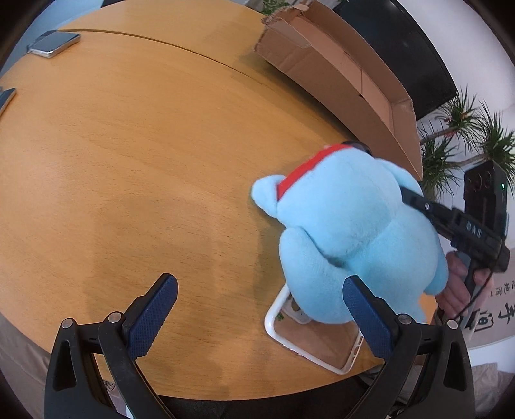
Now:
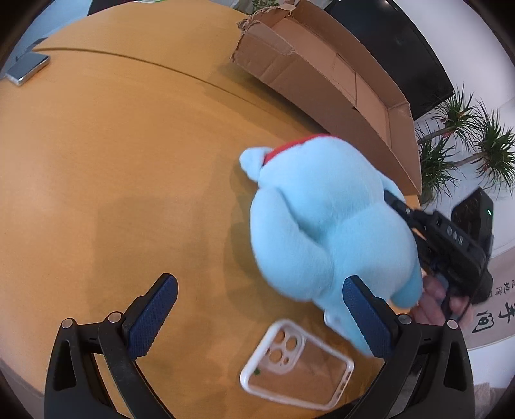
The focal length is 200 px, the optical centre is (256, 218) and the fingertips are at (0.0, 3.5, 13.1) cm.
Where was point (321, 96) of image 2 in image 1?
[331, 85]
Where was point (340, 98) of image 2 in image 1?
[348, 86]
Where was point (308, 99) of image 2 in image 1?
[320, 87]
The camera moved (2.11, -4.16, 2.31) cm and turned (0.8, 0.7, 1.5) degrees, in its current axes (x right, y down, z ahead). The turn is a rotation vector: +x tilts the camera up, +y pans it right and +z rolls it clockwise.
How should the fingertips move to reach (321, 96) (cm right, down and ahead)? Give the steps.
Match in image 1: (331, 85)
Lens distortion: too large to triangulate
Depth ≈ 23.7 cm
Right of the camera ≈ 9.3 cm
Down from the camera ≈ -17.5 cm
Offset = (right, down, depth) − fingertips = (9.3, -17.5, 23.7) − (0.0, 3.5, 13.1) = (9.3, -21.0, 10.6) cm
If I closed now, would that point be between the fingertips? no
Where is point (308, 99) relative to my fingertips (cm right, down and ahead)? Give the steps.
Match in image 1: (320, 87)
Lens distortion: too large to triangulate
Depth ≈ 25.4 cm
Right of the camera ≈ 7.7 cm
Down from the camera ≈ -17.9 cm
Offset = (right, down, depth) − fingertips = (7.7, -17.9, 25.4) − (0.0, 3.5, 13.1) = (7.7, -21.4, 12.3) cm
If I closed now, would that point be between the fingertips? no
